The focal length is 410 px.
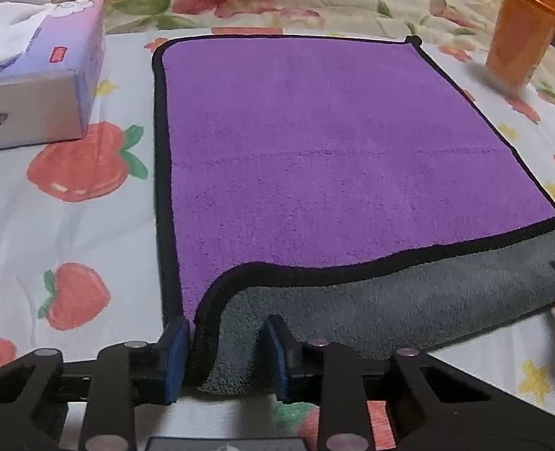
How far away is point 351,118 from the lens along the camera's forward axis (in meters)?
0.305

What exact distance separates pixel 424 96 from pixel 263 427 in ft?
1.047

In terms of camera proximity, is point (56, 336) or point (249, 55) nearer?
point (56, 336)

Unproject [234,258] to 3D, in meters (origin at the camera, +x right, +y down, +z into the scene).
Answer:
(-0.021, 0.017, 0.202)

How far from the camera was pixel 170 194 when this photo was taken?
22.5cm

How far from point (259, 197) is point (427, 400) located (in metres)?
0.173

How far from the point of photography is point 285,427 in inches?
6.07

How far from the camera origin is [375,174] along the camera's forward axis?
10.40 inches

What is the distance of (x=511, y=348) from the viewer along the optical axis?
7.59 inches

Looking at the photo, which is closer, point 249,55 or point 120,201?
point 120,201

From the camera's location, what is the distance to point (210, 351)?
142 millimetres

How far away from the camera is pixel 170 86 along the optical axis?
0.995ft

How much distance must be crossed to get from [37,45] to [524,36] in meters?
0.469

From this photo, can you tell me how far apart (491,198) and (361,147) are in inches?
4.10

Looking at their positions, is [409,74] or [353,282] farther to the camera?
[409,74]

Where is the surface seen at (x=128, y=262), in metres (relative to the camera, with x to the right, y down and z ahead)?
(-0.074, 0.019, 0.195)

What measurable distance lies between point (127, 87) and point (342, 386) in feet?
0.978

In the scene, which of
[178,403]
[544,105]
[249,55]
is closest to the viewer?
[178,403]

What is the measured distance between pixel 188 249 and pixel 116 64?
228 mm

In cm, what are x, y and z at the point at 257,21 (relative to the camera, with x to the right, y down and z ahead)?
(-2.0, -26.3, 47.8)

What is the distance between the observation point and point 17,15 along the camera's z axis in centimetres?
24.5

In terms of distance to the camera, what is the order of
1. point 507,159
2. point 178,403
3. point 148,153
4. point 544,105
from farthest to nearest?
point 544,105
point 507,159
point 148,153
point 178,403

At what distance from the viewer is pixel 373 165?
0.888 feet
